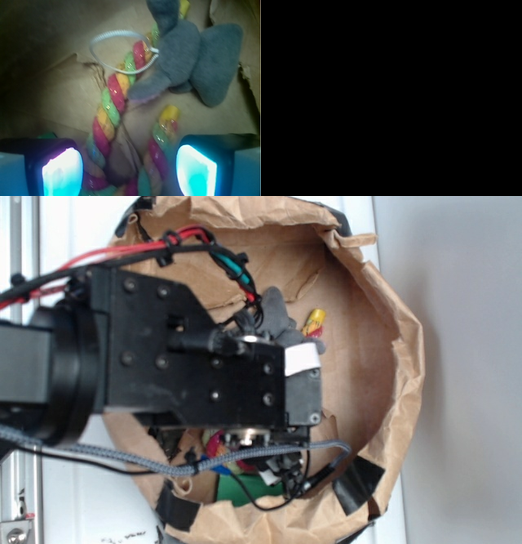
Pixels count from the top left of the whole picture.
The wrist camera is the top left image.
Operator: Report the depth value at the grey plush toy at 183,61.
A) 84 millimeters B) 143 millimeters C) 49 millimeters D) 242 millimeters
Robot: A) 84 millimeters
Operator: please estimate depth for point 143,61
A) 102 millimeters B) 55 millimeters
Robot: A) 102 millimeters
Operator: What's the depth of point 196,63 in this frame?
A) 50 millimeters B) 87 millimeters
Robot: B) 87 millimeters
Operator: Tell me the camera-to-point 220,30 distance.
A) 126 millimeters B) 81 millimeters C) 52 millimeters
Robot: B) 81 millimeters
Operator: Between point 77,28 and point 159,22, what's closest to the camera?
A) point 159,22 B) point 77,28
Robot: A) point 159,22
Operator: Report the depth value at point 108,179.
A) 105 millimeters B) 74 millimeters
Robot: A) 105 millimeters
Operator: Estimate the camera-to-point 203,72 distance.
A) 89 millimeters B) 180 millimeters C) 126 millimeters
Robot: A) 89 millimeters
